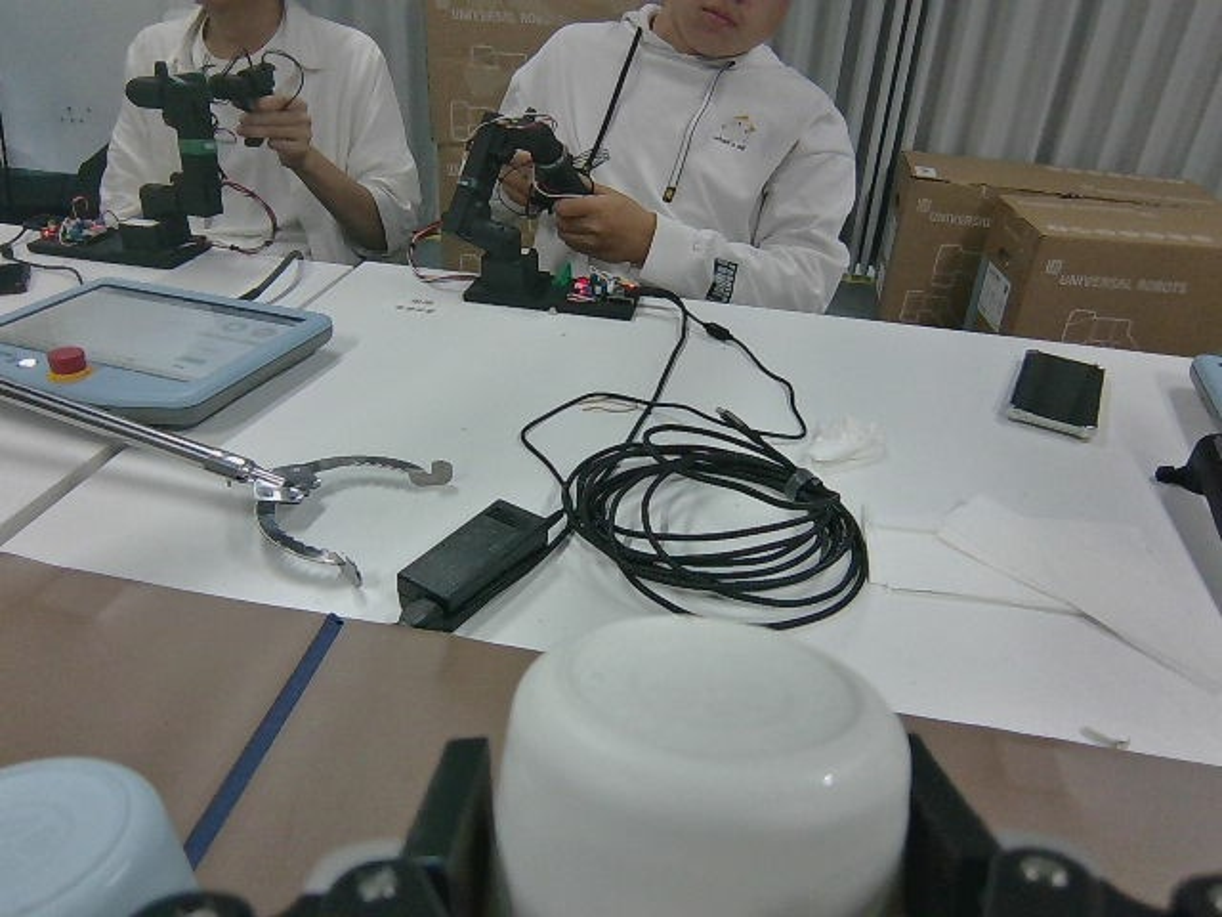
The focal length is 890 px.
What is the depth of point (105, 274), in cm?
102.9
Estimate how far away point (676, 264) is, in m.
1.18
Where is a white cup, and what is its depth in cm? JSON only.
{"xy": [701, 768], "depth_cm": 10.5}
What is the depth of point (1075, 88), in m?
2.80
